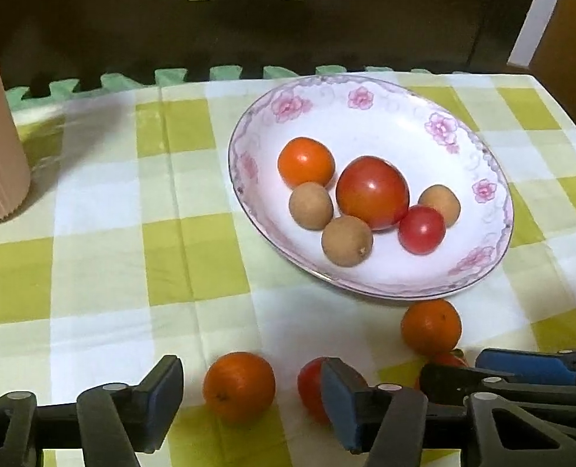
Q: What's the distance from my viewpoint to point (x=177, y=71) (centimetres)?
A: 34.6 cm.
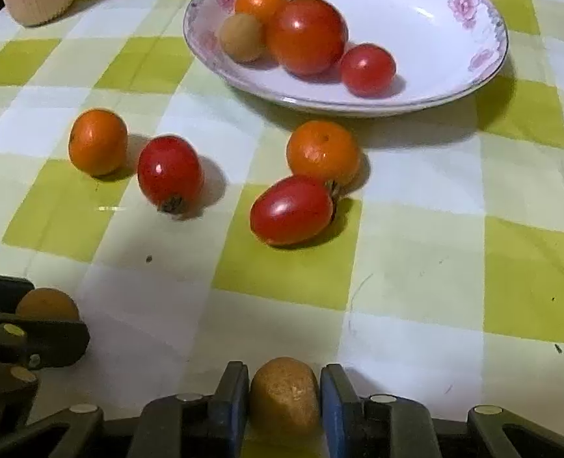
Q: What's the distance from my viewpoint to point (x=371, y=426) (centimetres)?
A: 9.7 cm.
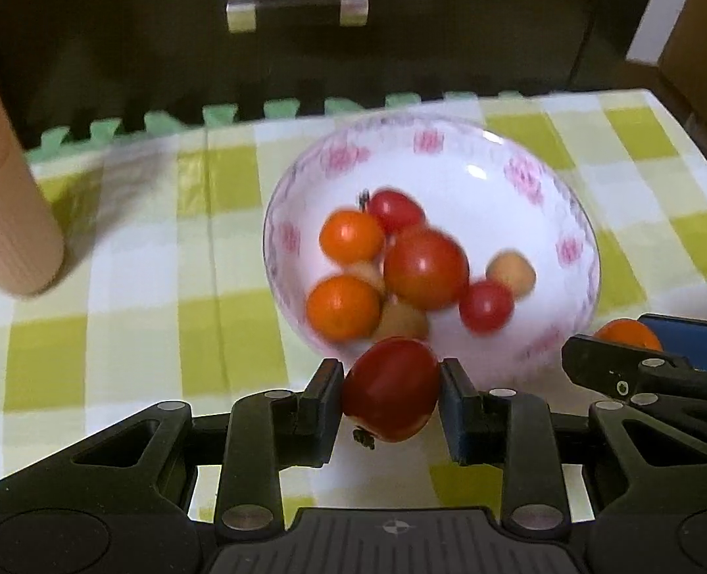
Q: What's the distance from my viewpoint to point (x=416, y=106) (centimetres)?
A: 34.6 cm.
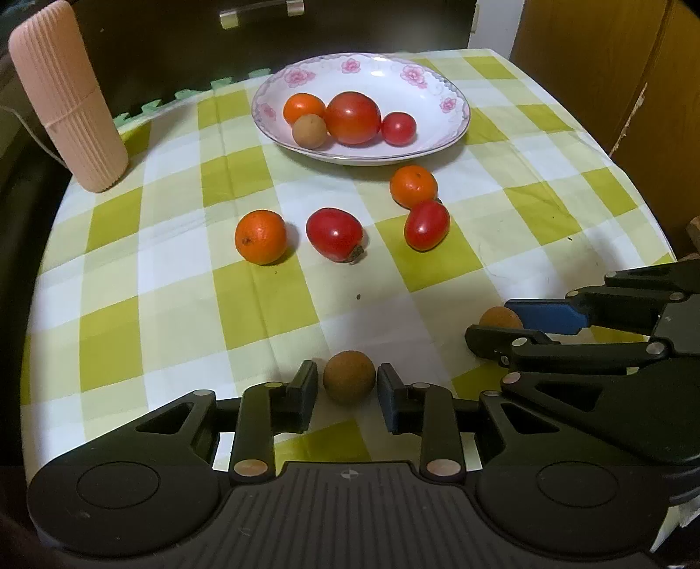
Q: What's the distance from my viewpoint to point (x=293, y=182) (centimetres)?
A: 23.4 cm.
